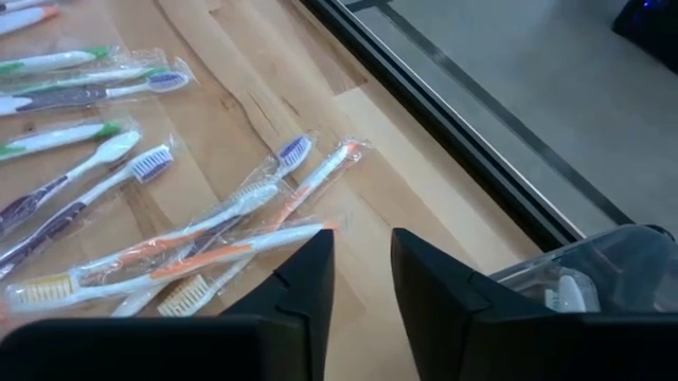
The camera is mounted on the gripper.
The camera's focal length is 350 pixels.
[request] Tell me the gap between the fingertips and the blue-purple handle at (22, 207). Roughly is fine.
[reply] My estimate: 0.24 meters.
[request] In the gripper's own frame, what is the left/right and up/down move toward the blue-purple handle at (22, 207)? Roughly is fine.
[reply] You'd move 0.21 meters to the left and 0.03 meters down.
